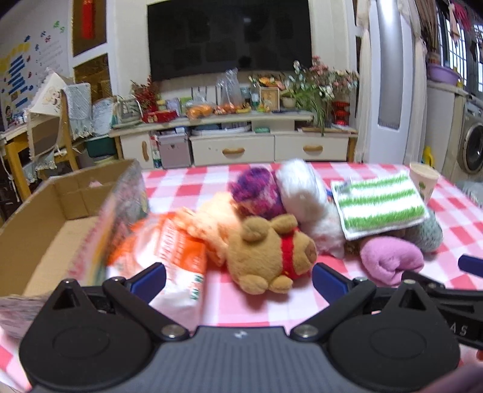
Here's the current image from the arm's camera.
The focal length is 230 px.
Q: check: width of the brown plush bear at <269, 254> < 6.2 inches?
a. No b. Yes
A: b.
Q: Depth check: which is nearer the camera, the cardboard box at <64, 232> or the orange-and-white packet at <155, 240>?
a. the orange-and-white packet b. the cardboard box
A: a.
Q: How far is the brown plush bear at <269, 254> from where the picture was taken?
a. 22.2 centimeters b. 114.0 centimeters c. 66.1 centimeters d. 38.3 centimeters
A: a.
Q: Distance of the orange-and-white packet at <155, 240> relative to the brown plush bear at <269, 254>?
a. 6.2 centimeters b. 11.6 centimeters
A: b.
